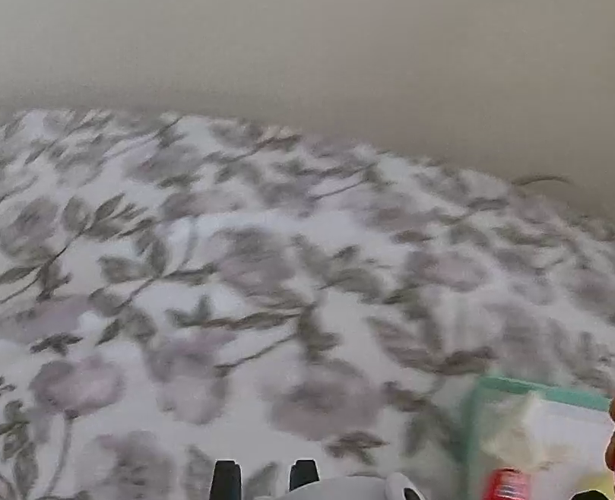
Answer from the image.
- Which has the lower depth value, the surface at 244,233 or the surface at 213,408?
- The surface at 213,408.
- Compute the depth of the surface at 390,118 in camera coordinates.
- 0.490 m.
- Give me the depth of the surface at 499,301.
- 0.356 m.
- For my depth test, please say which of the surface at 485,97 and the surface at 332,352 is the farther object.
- The surface at 485,97.
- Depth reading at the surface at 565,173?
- 0.484 m.
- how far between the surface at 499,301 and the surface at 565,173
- 0.237 m.
